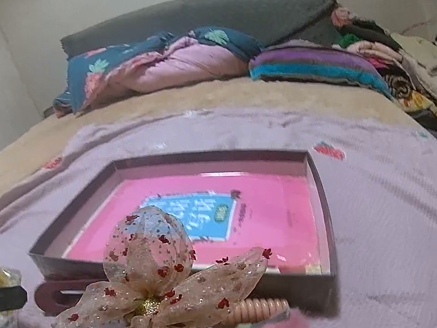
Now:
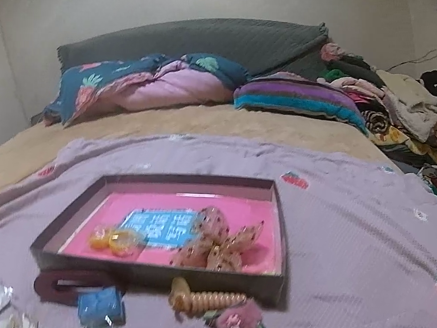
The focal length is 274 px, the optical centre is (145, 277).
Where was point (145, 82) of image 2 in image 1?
[154, 61]
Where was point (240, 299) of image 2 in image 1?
[280, 308]
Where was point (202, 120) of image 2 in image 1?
[219, 94]
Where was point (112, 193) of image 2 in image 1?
[124, 180]
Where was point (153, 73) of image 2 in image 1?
[161, 52]
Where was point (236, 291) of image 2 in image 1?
[274, 295]
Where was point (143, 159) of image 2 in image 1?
[157, 139]
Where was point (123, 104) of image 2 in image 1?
[134, 86]
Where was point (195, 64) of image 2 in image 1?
[205, 38]
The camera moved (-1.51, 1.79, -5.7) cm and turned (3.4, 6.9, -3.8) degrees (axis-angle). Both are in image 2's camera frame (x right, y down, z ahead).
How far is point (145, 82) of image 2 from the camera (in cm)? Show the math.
Match in image 1: (154, 61)
Lens distortion: too large to triangulate
Depth by eye ≈ 110.9 cm
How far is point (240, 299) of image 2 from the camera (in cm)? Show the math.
Match in image 1: (280, 308)
Lens distortion: too large to triangulate
Depth by eye ≈ 25.1 cm
